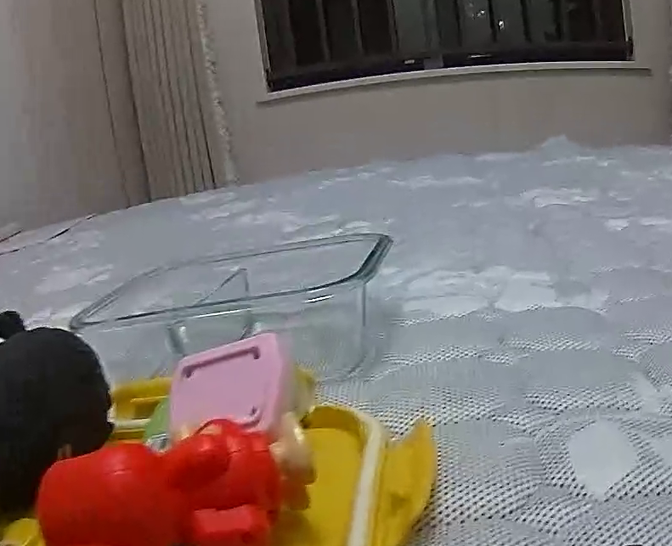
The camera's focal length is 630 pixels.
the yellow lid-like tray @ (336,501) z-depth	23 centimeters
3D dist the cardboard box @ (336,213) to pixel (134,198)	not in the image
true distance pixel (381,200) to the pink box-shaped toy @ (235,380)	69 centimeters
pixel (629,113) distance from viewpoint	211 centimeters
